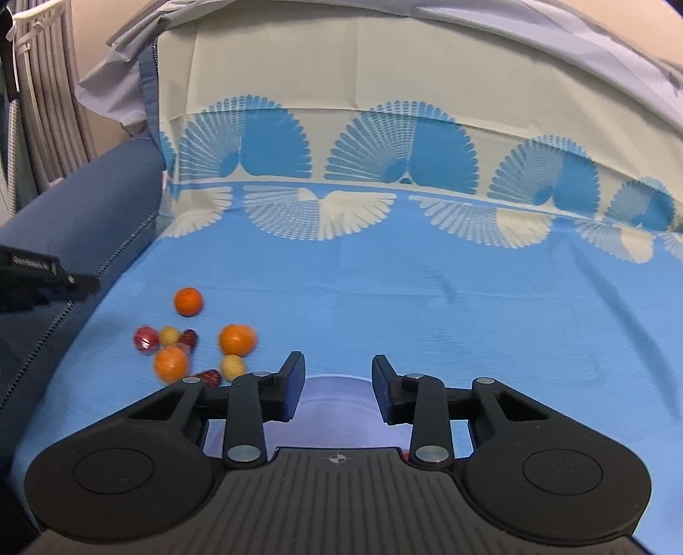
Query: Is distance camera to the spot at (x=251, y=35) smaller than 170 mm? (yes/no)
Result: no
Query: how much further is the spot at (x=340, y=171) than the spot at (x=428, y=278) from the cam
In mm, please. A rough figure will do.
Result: 146
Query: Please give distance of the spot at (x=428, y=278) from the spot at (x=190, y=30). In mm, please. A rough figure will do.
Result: 632
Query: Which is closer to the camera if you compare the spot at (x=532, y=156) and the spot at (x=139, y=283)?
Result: spot at (x=139, y=283)
